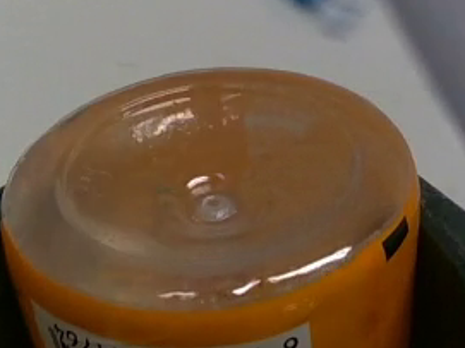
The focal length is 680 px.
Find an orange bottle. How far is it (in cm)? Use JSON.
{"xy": [213, 263], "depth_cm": 8.7}
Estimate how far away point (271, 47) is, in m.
0.749
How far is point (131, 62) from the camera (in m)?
0.647
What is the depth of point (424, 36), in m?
0.908
